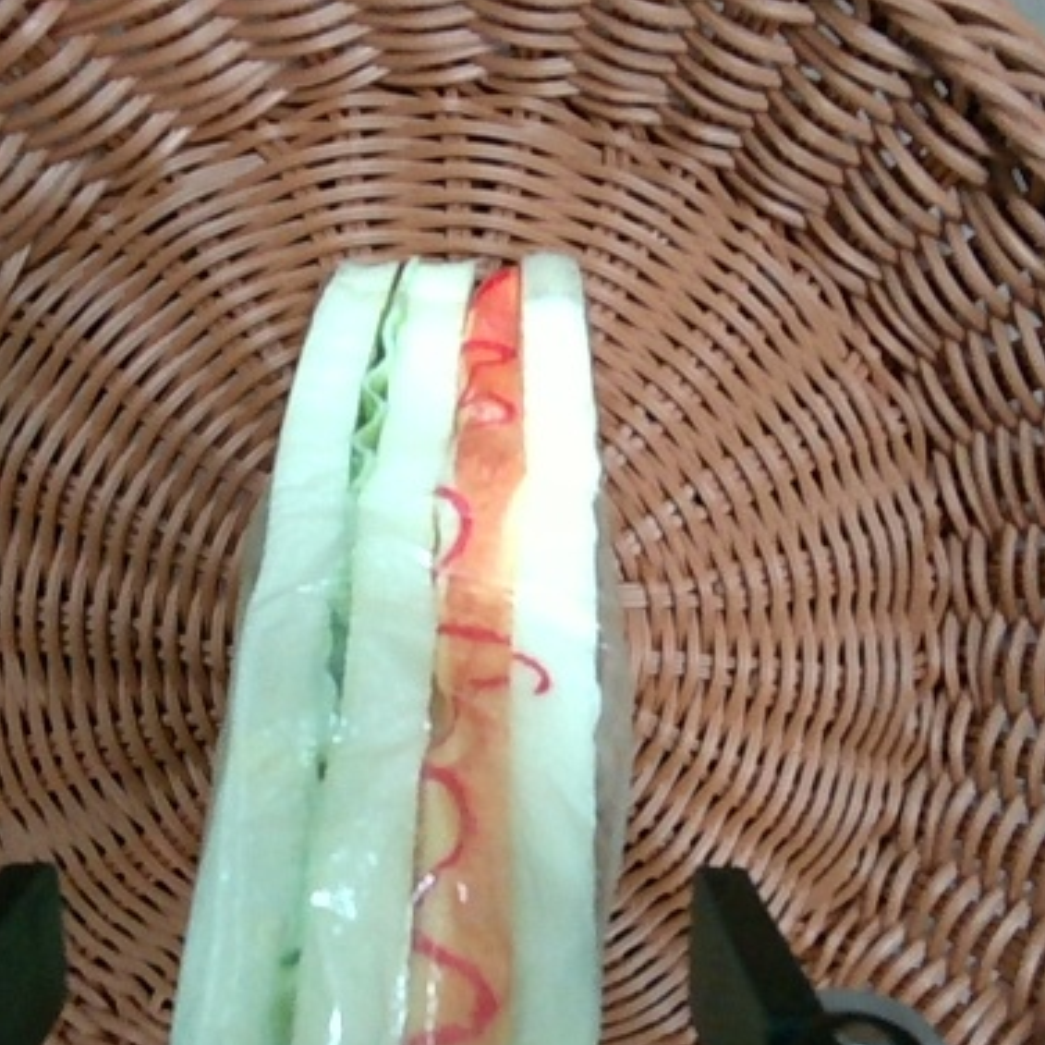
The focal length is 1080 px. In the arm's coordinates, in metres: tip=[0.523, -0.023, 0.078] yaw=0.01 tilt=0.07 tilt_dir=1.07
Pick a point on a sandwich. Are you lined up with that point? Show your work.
Sandwich: at (419, 774)
Where the gripper would land: (385, 882)
Error right in the image ≈ 0.006 m
Error up in the image ≈ 0.025 m
Image right, in the arm's axes = (cos(yaw), sin(yaw)) = (cos(0.01), sin(0.01)) = (1.000, 0.010)
Image up, in the arm's axes = (-sin(yaw), cos(yaw)) = (-0.010, 1.000)
Move = error right × image right + error up × image up = 0.006 × (1.000, 0.010) + 0.025 × (-0.010, 1.000) = (0.006, 0.025) m
Goal = tip + move = (0.523, -0.023) + (0.006, 0.025) = (0.529, 0.002) m
Distance to move = √(0.006² + 0.025²) = 0.026 m
Lined up (within 0.02 m)? 0.026 ≥ 0.02, so no
